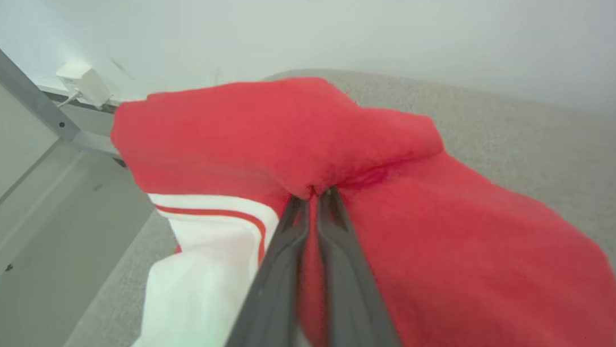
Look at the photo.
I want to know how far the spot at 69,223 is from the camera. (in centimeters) 61.1
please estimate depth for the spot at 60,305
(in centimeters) 49.9
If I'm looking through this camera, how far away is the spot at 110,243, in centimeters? 56.7
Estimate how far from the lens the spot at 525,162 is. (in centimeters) 18.8
